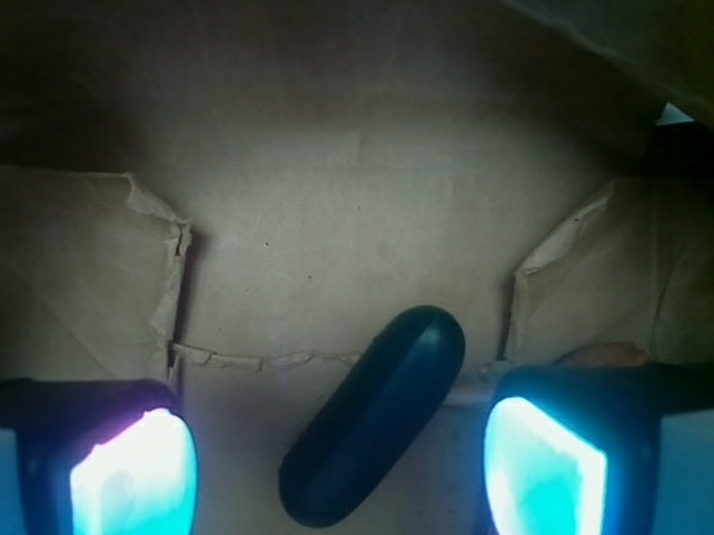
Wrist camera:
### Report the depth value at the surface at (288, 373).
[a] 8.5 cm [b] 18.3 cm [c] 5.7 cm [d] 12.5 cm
[d]

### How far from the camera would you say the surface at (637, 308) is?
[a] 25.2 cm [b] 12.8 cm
[b]

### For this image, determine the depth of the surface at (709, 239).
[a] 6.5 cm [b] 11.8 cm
[b]

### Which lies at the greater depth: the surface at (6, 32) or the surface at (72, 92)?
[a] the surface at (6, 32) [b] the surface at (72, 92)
[b]

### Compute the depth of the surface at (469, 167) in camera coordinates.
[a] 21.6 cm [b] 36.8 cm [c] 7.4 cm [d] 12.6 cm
[d]

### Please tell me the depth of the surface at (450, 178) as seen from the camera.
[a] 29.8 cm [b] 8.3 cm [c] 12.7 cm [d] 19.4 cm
[c]

